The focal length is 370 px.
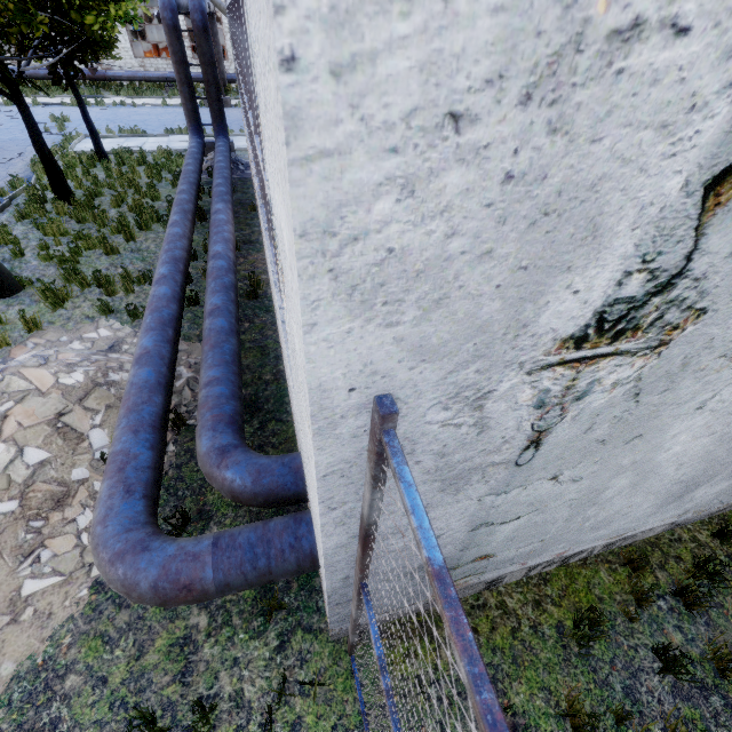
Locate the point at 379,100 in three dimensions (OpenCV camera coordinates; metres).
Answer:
(0.03, -0.53, 0.73)

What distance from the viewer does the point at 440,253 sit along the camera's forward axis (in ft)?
3.34

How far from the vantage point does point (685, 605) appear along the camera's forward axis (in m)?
4.38

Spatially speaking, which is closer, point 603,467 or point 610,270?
point 610,270

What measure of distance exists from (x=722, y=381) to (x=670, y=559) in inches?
161

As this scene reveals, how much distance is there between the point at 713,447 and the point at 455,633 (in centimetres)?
342

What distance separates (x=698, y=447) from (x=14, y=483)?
7.27m

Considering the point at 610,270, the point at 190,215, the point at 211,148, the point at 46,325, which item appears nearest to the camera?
the point at 610,270

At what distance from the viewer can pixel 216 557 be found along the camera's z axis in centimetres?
337

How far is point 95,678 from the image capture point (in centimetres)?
369

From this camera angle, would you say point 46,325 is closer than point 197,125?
Yes

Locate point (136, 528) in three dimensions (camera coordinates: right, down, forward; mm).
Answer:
(-2225, 1581, 3551)

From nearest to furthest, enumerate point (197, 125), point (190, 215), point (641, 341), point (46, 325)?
1. point (641, 341)
2. point (46, 325)
3. point (190, 215)
4. point (197, 125)

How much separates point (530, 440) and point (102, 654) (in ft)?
15.9

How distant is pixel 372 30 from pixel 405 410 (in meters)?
1.14

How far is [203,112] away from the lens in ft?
79.1

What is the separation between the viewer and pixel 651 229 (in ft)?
3.84

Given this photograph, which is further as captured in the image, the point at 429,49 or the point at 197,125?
the point at 197,125

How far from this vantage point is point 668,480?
3.30m

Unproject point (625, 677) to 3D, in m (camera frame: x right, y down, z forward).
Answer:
(2.75, 3.31, 3.89)

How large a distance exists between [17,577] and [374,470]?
5361 mm

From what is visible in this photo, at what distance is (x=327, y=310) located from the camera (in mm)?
1044

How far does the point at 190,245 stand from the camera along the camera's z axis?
829 cm
